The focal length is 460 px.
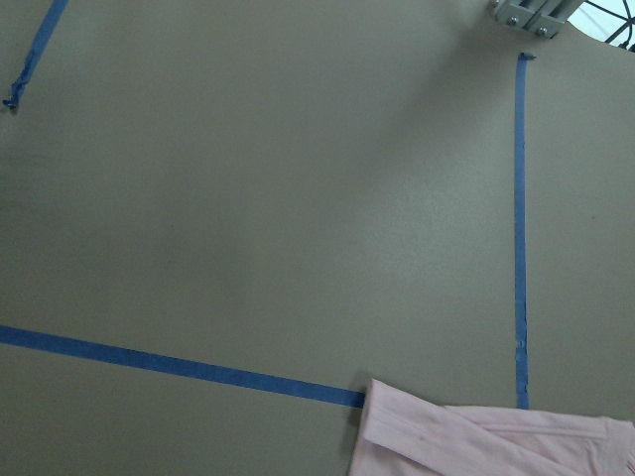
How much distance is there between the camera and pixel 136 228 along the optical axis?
1.027 ft

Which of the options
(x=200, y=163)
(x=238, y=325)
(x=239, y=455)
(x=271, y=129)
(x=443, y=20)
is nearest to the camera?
(x=239, y=455)

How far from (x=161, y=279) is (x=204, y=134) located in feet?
0.38

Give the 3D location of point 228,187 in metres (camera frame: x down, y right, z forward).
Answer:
(-0.039, -0.065, 0.338)

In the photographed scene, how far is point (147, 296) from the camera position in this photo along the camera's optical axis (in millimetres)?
300

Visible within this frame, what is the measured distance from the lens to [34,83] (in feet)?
1.08

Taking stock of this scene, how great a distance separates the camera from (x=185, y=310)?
0.30 m

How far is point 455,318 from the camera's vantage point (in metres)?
0.34

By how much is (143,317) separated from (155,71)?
0.623ft

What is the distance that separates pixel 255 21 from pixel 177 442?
331 mm

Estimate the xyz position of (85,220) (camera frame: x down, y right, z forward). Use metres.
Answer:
(-0.013, -0.155, 0.307)

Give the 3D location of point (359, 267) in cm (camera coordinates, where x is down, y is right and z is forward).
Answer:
(2.0, 3.1, 34.0)

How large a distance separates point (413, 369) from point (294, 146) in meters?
0.19

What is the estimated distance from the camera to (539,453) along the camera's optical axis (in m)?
0.32

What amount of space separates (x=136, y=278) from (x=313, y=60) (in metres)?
0.23

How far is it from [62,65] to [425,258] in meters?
0.31

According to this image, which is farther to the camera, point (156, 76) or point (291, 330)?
point (156, 76)

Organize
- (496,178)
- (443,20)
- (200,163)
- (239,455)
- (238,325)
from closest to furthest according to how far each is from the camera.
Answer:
(239,455) → (238,325) → (200,163) → (496,178) → (443,20)

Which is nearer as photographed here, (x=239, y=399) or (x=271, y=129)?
(x=239, y=399)

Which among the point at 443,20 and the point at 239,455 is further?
the point at 443,20

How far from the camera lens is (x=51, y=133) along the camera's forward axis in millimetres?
321

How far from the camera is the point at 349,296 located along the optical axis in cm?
33.0

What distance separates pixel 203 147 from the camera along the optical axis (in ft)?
1.13
